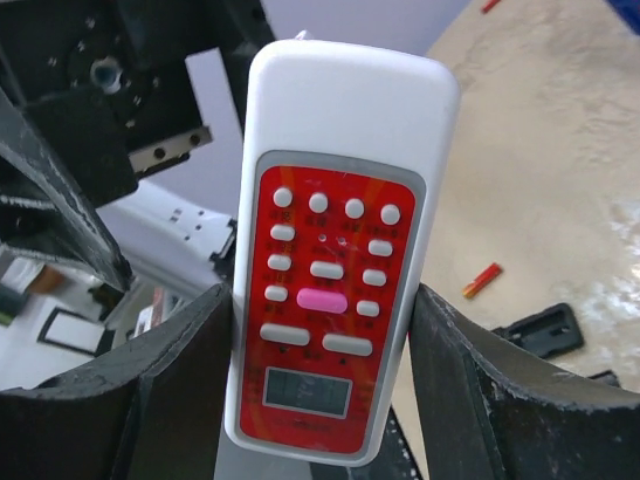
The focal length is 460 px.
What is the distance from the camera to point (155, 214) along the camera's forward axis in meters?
0.541

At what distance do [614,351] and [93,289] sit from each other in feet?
5.400

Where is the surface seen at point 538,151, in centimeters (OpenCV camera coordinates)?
(22.2, -9.0, 46.0)

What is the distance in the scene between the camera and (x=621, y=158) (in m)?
0.385

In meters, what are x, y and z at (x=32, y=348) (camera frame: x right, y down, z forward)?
(-1.642, 0.617, 2.629)

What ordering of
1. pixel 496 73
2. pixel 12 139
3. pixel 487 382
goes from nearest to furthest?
pixel 487 382, pixel 12 139, pixel 496 73

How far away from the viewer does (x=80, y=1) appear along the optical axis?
0.620 feet

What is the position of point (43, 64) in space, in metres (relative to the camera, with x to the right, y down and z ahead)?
(-0.113, -0.072, 0.187)

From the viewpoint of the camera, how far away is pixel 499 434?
0.221 feet

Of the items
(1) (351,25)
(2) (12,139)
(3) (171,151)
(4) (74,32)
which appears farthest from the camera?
(1) (351,25)

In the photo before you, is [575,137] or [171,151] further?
[575,137]

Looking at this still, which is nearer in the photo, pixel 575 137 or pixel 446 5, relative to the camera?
pixel 575 137

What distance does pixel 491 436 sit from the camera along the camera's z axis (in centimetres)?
7.0

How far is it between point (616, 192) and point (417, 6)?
51.4 centimetres

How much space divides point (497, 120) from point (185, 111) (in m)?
0.415

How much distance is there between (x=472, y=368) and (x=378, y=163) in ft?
0.183

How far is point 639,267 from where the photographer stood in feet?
1.084

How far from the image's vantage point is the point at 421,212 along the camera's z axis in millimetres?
119

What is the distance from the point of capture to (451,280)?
0.466 m

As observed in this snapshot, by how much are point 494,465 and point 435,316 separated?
4.3cm

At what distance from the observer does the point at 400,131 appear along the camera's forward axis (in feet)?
0.369

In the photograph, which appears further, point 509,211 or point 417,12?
point 417,12

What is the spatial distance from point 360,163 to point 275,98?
2.7cm
